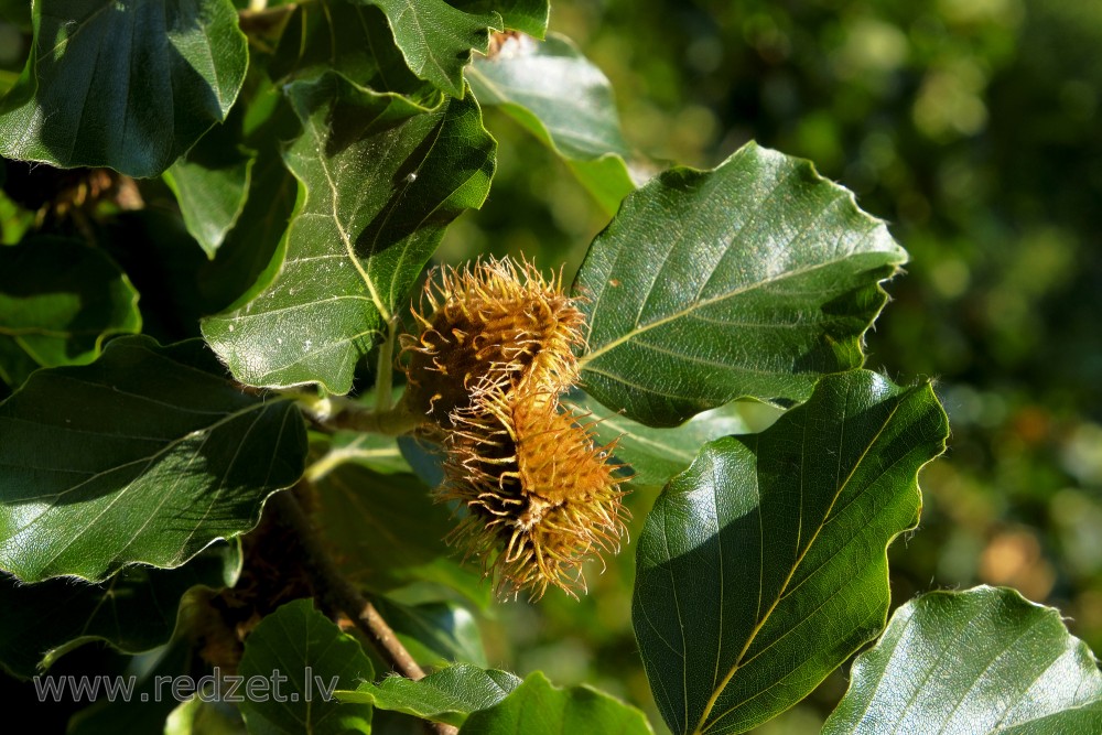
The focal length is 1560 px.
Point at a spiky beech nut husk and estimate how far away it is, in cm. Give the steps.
Location: (532, 493)
Opposite edges: (488, 396), (574, 594)
Size in the image = √((574 − 488)² + (594 − 396)²) = 216 px
Physical size ≈ 2.9 cm
Distance = focal length × physical size / size in the image = 1560 × 2.9 / 216 = 20.9 cm
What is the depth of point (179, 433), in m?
0.22
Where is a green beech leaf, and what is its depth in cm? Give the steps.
Location: (730, 289)
Opposite edges: (584, 355), (882, 223)
Size in the image = √((882 − 584)² + (355 − 223)²) = 326 px
Physical size ≈ 4.7 cm
Distance = focal length × physical size / size in the image = 1560 × 4.7 / 326 = 22.5 cm
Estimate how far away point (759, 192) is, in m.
0.23
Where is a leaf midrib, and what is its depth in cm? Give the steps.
Location: (701, 305)
Opposite edges: (577, 360), (886, 252)
Size in the image = √((886 − 577)² + (360 − 252)²) = 327 px
Physical size ≈ 4.8 cm
Distance = focal length × physical size / size in the image = 1560 × 4.8 / 327 = 22.9 cm
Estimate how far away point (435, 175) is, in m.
0.21
